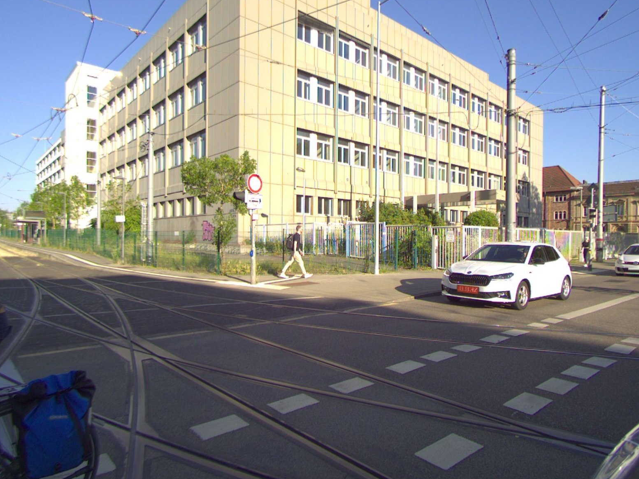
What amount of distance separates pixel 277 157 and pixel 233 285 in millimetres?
21073

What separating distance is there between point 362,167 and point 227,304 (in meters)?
31.2

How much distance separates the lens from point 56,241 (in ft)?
117

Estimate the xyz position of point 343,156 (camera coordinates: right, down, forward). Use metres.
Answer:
(2.13, -7.20, 36.93)

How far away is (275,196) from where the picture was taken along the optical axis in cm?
3150

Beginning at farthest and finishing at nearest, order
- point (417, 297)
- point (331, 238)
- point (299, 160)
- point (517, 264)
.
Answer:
point (299, 160) → point (331, 238) → point (417, 297) → point (517, 264)

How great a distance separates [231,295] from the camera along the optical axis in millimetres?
10211

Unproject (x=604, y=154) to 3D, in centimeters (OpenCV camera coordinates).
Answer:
(1856, -531, 2715)

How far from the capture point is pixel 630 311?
333 inches

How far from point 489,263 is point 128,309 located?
25.2 ft

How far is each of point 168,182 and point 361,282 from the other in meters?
32.2

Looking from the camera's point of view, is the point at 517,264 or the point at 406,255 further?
the point at 406,255

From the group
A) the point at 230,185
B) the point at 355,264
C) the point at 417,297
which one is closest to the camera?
the point at 417,297

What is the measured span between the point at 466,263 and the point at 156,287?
8.45 metres

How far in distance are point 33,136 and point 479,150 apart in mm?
49115

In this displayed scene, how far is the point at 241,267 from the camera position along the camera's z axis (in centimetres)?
1700

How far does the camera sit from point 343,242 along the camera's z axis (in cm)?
2624

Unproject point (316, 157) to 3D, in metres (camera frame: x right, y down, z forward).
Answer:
(-0.25, -6.68, 34.64)

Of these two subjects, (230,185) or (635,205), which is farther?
(635,205)

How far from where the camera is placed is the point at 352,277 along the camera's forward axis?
549 inches

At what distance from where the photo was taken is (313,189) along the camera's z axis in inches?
1345

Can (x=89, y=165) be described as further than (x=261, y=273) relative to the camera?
Yes

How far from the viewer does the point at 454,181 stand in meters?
49.5
